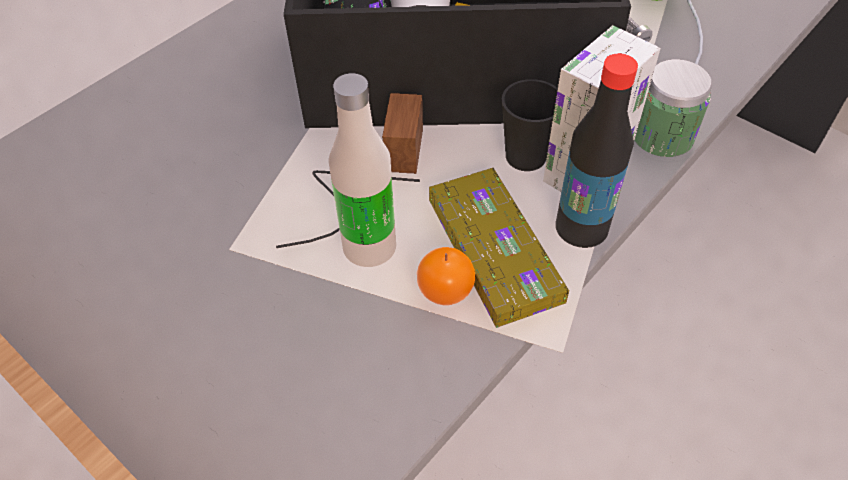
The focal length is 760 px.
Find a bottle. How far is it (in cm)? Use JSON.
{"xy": [598, 158], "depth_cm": 72.8}
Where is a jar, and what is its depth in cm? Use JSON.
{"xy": [674, 108], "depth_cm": 85.8}
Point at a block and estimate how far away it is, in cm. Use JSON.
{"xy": [403, 132], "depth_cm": 86.7}
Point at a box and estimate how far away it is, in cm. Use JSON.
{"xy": [498, 247], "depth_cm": 80.7}
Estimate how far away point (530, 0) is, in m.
1.11
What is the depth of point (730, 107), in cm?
97.3
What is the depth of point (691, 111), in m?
0.86
